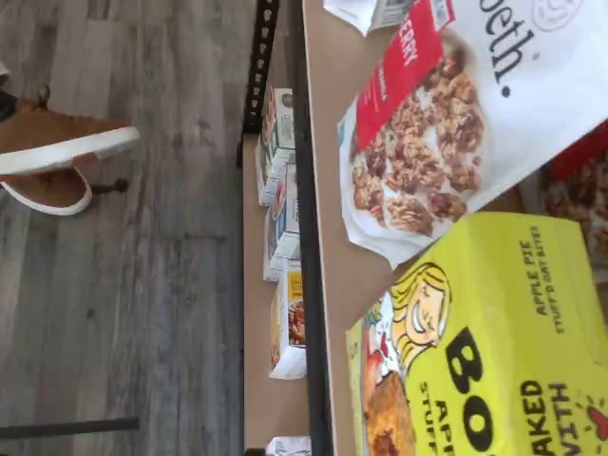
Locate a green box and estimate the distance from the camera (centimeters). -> 494,351, 19.0 centimeters
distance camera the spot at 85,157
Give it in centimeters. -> That's 105.2 centimeters.
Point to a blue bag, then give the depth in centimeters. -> No blue bag in view, so I can't say.
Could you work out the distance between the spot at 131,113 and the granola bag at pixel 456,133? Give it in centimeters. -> Around 112.3 centimeters.
